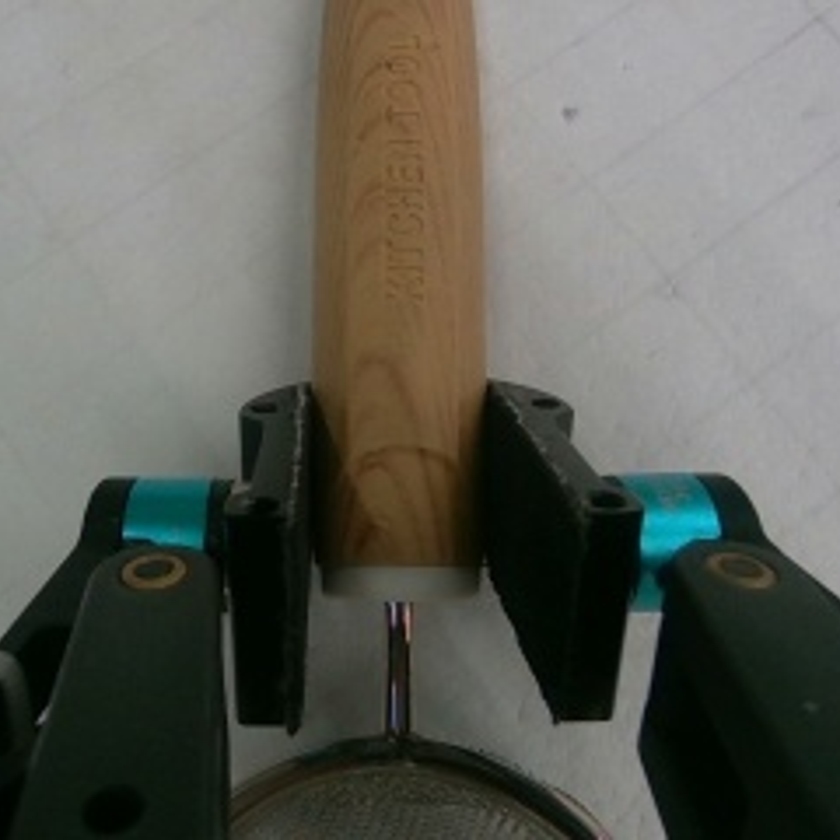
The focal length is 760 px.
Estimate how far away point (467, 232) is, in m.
0.093
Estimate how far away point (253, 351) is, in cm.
11.7
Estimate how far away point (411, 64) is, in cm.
9.8
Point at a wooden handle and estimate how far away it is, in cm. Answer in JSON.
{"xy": [397, 281], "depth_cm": 9.0}
